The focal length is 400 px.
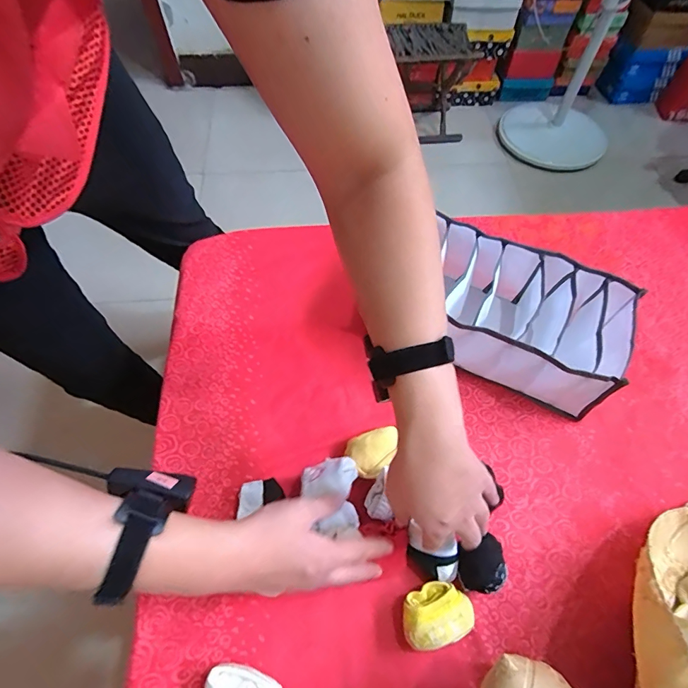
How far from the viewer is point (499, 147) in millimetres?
1714

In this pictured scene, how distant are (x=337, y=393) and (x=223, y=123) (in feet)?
5.774

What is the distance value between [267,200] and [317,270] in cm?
131.3

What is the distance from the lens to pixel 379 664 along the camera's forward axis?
0.432 metres

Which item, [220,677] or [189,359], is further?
[189,359]

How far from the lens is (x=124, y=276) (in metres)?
1.235

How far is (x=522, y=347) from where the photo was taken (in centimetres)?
52.0

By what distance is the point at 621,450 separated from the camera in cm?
56.5

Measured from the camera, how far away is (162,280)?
4.228 feet

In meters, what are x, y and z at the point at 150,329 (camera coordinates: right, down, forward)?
(-0.587, -0.039, 1.259)

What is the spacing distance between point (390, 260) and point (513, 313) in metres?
0.438

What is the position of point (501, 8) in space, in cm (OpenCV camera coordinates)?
(58.1, -122.0, 154.3)

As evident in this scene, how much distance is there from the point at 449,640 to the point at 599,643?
0.190 metres

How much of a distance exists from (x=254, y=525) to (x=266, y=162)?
1838mm

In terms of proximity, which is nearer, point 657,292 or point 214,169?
point 657,292

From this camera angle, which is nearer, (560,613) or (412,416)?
(412,416)

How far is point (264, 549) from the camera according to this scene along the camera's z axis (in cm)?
33.3

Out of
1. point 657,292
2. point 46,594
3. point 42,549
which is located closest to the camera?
point 42,549

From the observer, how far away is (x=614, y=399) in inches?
23.98

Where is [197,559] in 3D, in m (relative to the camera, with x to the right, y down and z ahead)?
(-0.114, 0.169, 0.309)

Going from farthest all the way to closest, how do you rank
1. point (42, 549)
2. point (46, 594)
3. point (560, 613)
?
point (46, 594)
point (560, 613)
point (42, 549)

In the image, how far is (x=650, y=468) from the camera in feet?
1.805

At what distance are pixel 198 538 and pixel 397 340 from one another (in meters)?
0.224
